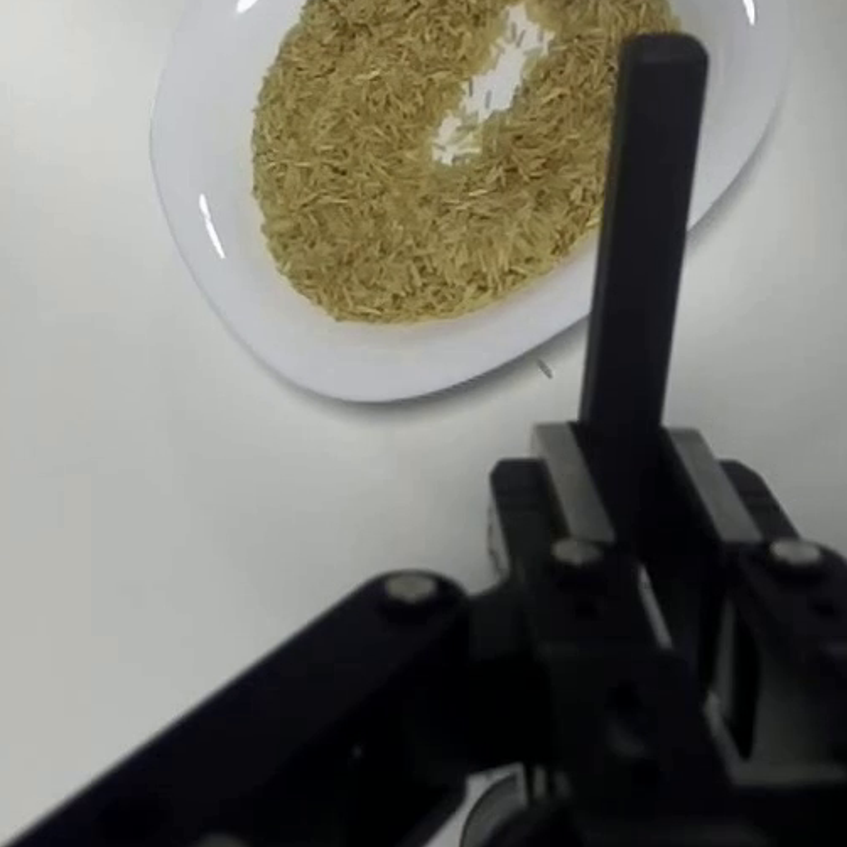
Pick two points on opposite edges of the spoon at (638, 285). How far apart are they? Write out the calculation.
Physical size ≈ 1.1 cm
Endpoints: (595, 280), (679, 290)
Apparent size = √((679 − 595)² + (290 − 280)²) = 85 px
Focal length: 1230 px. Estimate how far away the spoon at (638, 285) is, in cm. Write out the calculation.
Distance from the camera = focal length × physical size ÷ apparent size = 1230 × 1.1 ÷ 85 = 15.9 cm
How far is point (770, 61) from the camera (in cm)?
37.0
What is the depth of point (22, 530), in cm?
46.6
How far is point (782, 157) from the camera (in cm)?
37.6
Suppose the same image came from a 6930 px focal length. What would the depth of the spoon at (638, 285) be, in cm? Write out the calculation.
Distance from the camera = focal length × physical size ÷ apparent size = 6930 × 1.1 ÷ 85 = 89.7 cm
